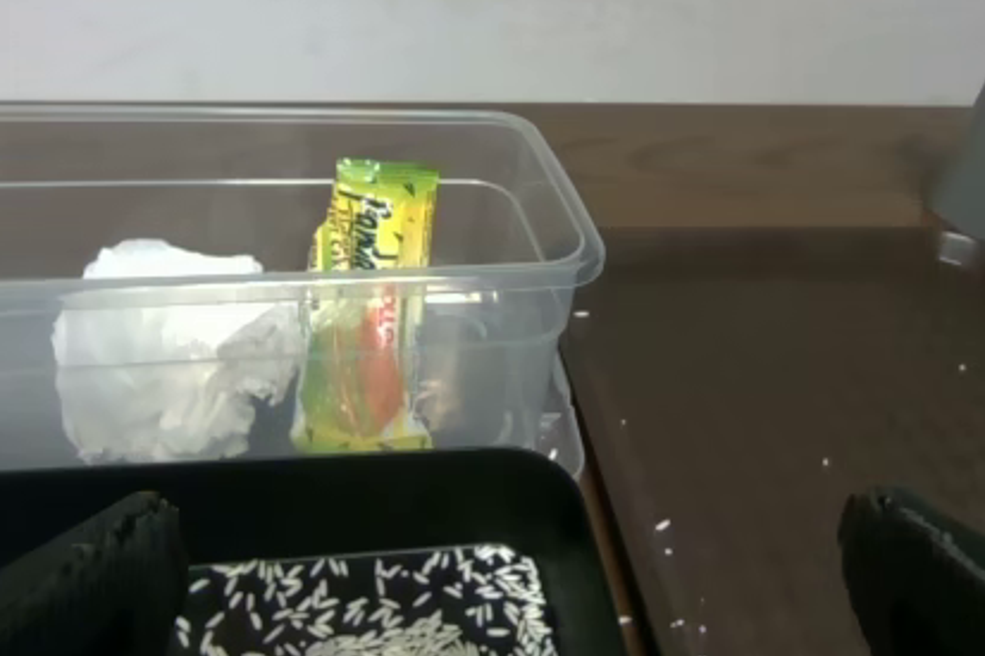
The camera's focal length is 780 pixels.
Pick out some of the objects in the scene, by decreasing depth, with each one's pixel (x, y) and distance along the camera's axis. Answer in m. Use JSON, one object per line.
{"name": "yellow snack packet", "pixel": [356, 390], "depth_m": 0.260}
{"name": "crumpled white tissue", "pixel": [137, 382], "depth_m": 0.239}

